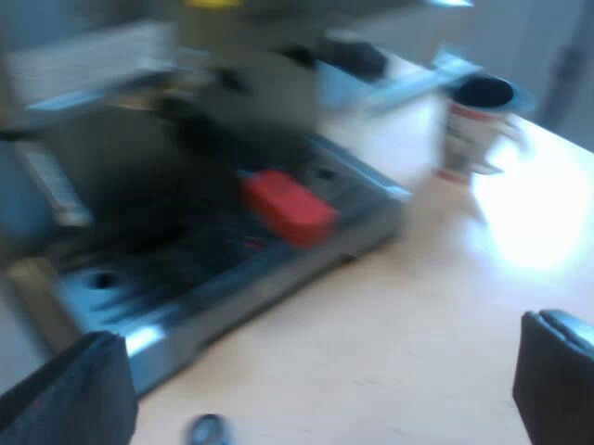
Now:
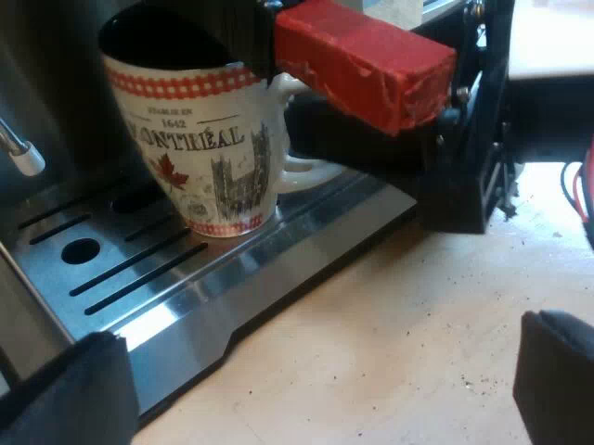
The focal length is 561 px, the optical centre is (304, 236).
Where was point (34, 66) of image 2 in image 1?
[75, 148]
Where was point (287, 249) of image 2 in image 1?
[242, 289]
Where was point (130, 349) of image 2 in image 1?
[128, 348]
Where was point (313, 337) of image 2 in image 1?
[255, 351]
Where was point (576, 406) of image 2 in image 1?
on the gripper
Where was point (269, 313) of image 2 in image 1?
[225, 332]
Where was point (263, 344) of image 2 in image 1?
[219, 353]
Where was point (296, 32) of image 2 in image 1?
[255, 192]
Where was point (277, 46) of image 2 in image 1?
[245, 194]
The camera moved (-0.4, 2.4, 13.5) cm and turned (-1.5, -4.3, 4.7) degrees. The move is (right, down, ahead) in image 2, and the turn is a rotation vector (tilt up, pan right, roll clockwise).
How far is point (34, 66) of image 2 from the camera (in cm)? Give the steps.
Same point in image 1: (75, 148)
Lens distortion: small
Without the rotation = (75, 148) rotated by (1.5, 4.3, -4.7) degrees = (115, 152)
Disparity in y = 152 - 66 = 86 px
Pixels from centre = 152 - 236 = -84 px
Depth = (focal length · move down - pixels from centre · move ahead) / disparity = (561 · 2.4 - (-84) · 13.5) / 86 = (1346.4 - (-1134)) / 86 = 2480.4 / 86 = 28.8 cm
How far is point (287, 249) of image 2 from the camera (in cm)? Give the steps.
Same point in image 1: (242, 289)
Lens distortion: small
Without the rotation = (242, 289) rotated by (1.5, 4.3, -4.7) degrees = (288, 277)
Disparity in y = 277 - 249 = 28 px
Pixels from centre = 277 - 236 = 41 px
Depth = (focal length · move down - pixels from centre · move ahead) / disparity = (561 · 2.4 - 41 · 13.5) / 28 = (1346.4 - 553.5) / 28 = 792.9 / 28 = 28.3 cm
